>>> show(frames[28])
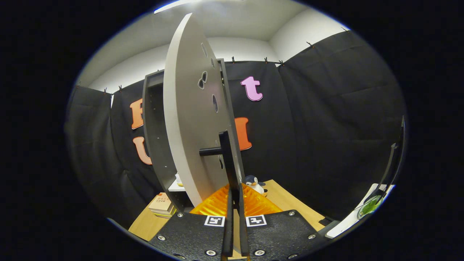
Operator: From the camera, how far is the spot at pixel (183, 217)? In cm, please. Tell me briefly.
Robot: Looks like 6.1 cm.
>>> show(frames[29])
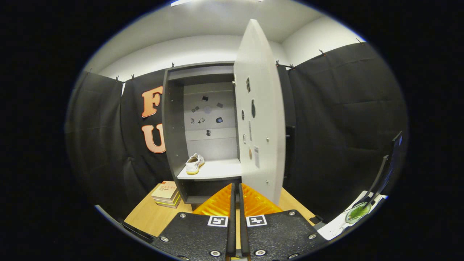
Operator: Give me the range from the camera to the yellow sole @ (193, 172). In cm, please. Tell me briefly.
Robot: Maybe 53.3 cm.
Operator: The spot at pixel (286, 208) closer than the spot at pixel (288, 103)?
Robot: yes
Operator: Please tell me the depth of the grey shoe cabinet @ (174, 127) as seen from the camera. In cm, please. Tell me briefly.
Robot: About 57.0 cm from the camera.
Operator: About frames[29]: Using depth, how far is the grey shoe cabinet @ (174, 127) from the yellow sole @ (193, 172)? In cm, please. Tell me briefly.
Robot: It's about 28.4 cm.
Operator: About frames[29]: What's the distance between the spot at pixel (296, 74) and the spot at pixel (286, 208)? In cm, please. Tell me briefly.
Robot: Around 139.3 cm, point to point.
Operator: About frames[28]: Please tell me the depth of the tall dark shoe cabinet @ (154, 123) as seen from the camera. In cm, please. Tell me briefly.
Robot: That's 45.9 cm.
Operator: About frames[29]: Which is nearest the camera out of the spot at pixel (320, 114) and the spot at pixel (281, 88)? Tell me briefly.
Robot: The spot at pixel (320, 114) is nearer the lens.
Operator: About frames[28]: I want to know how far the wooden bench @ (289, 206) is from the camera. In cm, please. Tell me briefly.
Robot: Roughly 51.3 cm.
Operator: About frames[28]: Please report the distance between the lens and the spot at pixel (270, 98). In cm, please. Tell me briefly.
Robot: 97.0 cm or so.
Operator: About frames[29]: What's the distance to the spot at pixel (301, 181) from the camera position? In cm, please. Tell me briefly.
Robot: It's about 106.9 cm away.
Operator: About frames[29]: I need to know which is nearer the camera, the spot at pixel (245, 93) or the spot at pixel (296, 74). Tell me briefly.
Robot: It looks like the spot at pixel (245, 93) is nearer.
